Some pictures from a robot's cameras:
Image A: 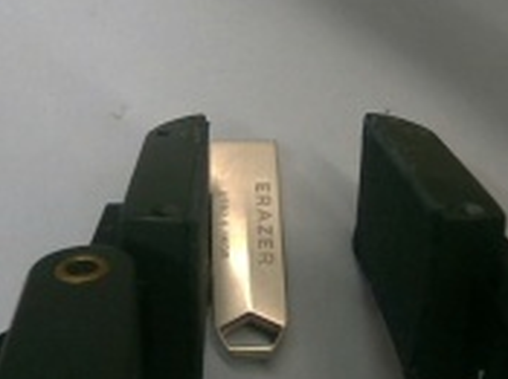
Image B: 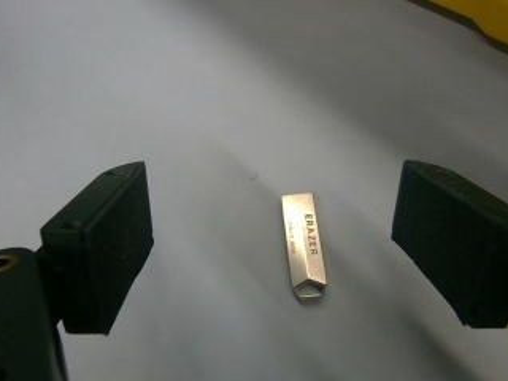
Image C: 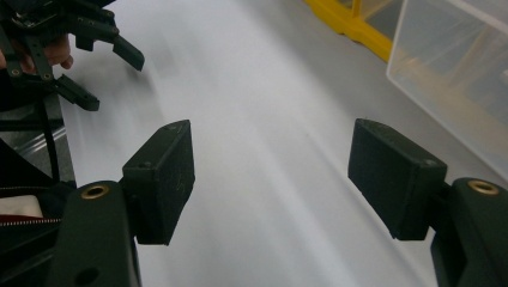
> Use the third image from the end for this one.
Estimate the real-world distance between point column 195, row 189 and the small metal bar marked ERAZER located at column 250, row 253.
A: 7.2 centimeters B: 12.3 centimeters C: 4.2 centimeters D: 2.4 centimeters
D: 2.4 centimeters
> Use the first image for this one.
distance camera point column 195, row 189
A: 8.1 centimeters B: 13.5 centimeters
A: 8.1 centimeters
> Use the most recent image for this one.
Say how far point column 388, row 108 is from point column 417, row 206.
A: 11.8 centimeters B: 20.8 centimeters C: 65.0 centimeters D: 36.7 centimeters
B: 20.8 centimeters
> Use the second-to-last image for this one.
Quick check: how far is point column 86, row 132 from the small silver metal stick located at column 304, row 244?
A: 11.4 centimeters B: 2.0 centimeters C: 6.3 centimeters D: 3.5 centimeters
A: 11.4 centimeters
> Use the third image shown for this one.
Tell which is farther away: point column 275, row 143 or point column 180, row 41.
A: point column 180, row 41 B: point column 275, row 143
A: point column 180, row 41
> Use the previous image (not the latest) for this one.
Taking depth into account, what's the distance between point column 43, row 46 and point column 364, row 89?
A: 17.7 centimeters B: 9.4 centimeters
A: 17.7 centimeters
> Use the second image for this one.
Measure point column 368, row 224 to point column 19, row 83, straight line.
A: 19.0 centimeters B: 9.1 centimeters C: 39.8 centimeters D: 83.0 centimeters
A: 19.0 centimeters
